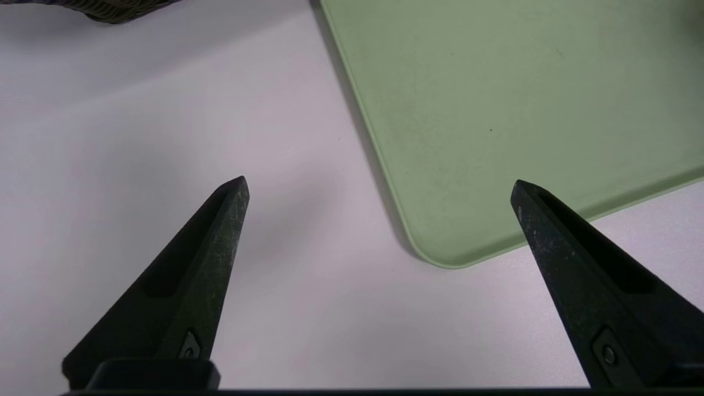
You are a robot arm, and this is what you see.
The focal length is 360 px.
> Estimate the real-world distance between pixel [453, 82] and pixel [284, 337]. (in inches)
The distance is about 9 in.
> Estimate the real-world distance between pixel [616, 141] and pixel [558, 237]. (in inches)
The distance is about 9 in.
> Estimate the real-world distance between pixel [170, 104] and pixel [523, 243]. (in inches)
The distance is about 11 in.
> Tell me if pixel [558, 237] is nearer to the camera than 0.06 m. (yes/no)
No.
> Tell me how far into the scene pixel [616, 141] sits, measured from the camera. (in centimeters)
Maybe 26 cm.
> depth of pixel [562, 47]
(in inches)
It's 11 in away.
